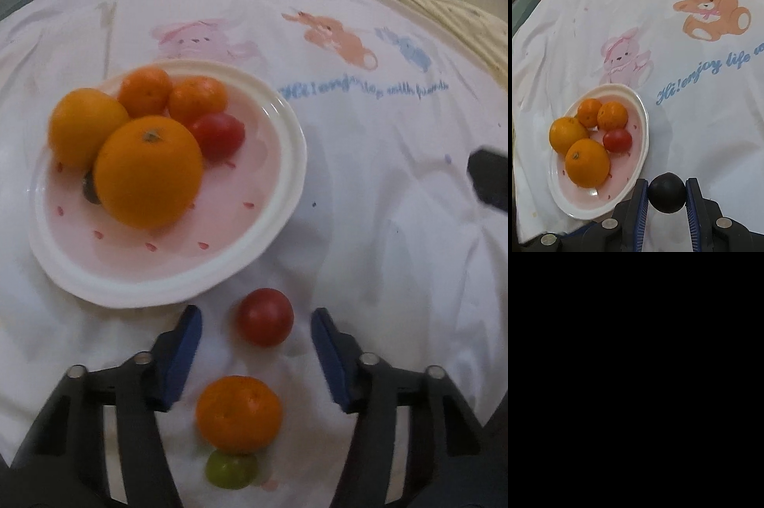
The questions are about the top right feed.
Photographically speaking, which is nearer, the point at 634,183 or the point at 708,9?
the point at 634,183

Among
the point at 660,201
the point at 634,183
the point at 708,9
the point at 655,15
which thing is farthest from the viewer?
the point at 655,15

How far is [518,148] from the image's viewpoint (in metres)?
0.383

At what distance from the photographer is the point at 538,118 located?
408mm

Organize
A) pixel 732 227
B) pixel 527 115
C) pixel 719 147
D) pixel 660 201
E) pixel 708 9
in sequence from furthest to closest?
pixel 527 115
pixel 708 9
pixel 719 147
pixel 660 201
pixel 732 227

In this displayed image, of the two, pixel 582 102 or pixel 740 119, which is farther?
pixel 582 102

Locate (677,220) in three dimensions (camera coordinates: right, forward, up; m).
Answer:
(0.038, 0.188, -0.096)

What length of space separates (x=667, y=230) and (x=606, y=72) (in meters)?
0.267

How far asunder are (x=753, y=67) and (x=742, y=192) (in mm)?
140

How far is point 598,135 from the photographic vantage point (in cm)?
30.8

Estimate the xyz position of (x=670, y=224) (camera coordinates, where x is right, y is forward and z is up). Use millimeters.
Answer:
(32, 192, -101)

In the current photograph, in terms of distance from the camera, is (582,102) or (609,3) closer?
(582,102)

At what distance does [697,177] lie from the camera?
0.630 ft

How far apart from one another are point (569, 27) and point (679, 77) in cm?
41.7

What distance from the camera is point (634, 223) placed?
0.253 ft

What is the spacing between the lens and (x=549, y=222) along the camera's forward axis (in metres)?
0.295

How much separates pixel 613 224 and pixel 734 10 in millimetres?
297

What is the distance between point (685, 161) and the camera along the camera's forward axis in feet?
0.670

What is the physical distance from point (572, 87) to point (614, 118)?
6.42 inches

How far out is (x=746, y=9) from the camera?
8.80 inches

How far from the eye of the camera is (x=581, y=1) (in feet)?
1.491

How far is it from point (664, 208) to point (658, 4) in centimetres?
35.2

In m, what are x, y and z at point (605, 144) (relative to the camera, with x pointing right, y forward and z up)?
(-0.043, 0.266, -0.023)
